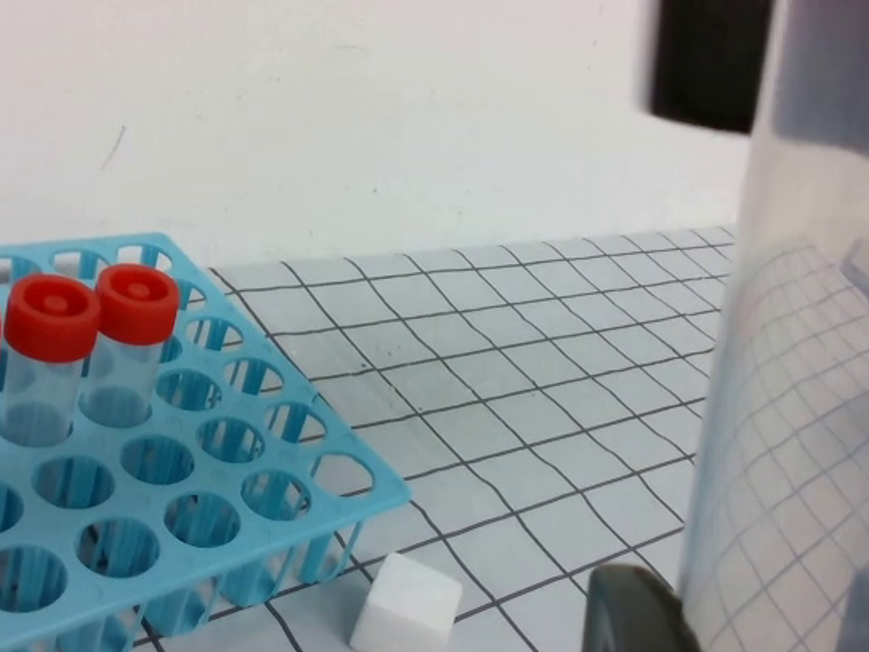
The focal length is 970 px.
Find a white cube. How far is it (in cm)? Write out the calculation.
Location: (403, 628)
Edge pixels: (366, 598), (448, 633)
Apparent size = √((448 - 366)² + (633 - 598)²) = 89 px
Actual size ≈ 3.4 cm
Distance = focal length × actual size / apparent size = 970 × 3.4 / 89 = 37.1 cm
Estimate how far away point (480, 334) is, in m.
0.643
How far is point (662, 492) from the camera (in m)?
0.553
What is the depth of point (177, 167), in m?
0.542
